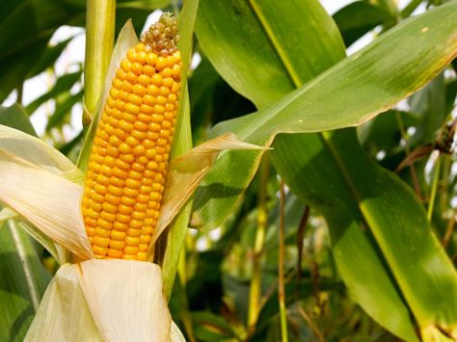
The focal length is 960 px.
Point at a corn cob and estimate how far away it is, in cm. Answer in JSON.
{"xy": [134, 146], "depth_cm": 64.5}
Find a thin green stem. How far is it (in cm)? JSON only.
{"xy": [259, 245], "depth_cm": 123.4}
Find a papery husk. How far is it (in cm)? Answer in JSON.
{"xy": [192, 174], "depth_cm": 67.3}
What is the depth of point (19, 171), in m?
0.663
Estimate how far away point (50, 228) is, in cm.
65.9
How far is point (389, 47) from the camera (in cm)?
74.1
